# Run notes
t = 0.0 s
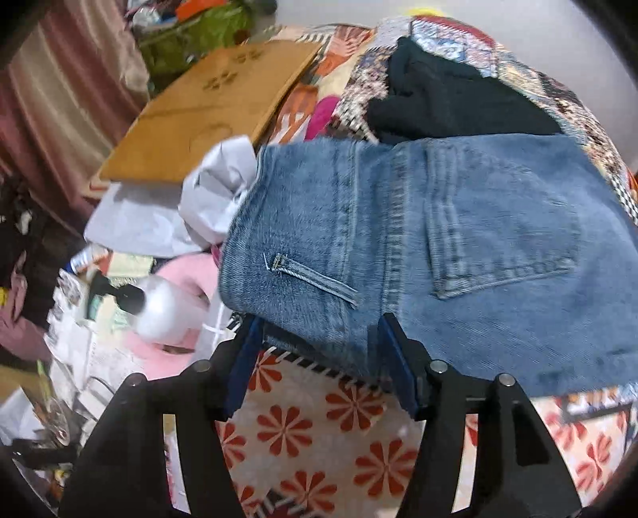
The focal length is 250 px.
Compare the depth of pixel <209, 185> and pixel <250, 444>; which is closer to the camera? pixel <250, 444>
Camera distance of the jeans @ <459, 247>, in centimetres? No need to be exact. 14
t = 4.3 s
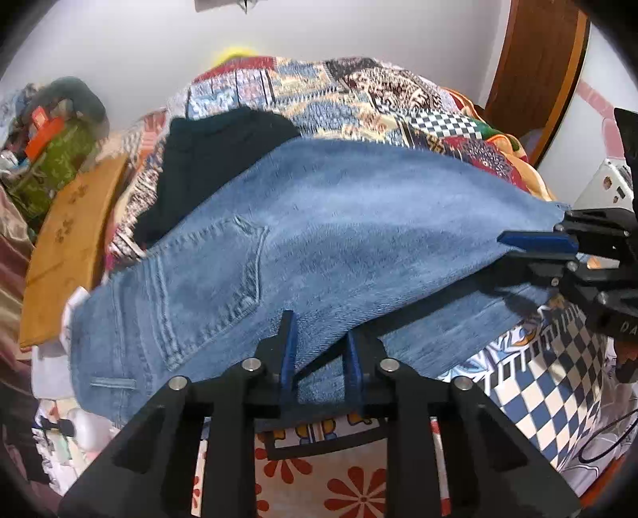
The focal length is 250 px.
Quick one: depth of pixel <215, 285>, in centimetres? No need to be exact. 17
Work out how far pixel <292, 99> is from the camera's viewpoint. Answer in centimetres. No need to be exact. 49
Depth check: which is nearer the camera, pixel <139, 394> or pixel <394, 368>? pixel <394, 368>
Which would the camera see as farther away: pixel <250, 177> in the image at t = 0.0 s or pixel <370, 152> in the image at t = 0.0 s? pixel <250, 177> in the image at t = 0.0 s
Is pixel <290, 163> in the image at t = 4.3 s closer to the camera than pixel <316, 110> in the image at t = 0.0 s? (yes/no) Yes
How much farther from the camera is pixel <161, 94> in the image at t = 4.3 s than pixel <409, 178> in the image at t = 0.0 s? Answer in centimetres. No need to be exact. 80
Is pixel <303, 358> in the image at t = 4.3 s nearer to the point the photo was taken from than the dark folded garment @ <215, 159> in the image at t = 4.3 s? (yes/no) Yes
